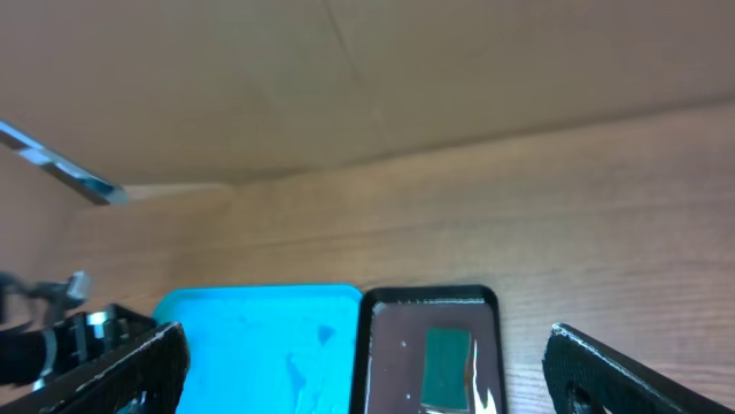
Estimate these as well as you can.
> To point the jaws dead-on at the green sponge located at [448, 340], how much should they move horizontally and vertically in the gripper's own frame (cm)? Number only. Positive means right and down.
[10.5, 28.2]
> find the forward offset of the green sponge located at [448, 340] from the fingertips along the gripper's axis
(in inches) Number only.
11.3
